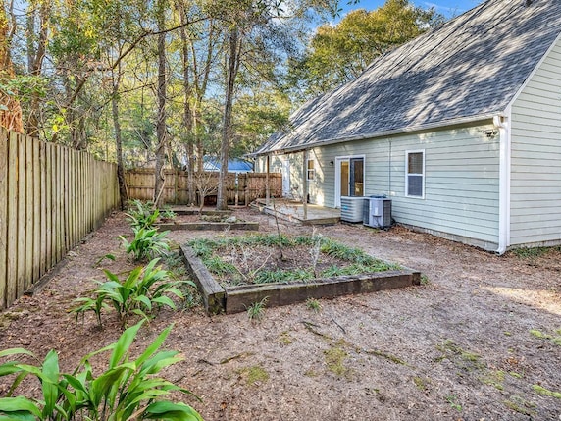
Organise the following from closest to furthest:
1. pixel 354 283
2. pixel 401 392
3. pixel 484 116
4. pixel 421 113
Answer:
1. pixel 401 392
2. pixel 354 283
3. pixel 484 116
4. pixel 421 113

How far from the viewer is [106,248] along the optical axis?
239 inches

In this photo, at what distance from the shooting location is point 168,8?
7.48 meters

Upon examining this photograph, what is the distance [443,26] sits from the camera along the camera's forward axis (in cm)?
1260

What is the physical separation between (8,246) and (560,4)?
36.7 ft

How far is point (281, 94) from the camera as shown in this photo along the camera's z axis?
41.7 feet

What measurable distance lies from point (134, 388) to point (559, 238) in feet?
30.4

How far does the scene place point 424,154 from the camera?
868 centimetres

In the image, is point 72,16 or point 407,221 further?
point 407,221

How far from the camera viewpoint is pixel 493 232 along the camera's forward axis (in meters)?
6.98

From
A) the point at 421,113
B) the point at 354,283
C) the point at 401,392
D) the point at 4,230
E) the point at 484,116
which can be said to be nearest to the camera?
the point at 401,392

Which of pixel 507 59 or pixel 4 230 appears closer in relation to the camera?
pixel 4 230

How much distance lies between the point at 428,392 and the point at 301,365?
2.86ft

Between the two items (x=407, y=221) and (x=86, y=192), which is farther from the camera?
(x=407, y=221)

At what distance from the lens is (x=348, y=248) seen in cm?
582

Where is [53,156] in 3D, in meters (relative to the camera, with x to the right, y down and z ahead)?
(-3.04, -0.72, 4.49)

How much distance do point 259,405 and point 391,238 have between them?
6844 millimetres

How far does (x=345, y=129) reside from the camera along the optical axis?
11407 millimetres

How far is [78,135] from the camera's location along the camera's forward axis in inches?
360

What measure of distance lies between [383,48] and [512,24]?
15.6 meters

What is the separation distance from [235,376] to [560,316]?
144 inches

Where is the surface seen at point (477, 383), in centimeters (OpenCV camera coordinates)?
(138, 121, 241)

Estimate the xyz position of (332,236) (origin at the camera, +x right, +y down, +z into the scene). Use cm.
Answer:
(127, 64, 829)
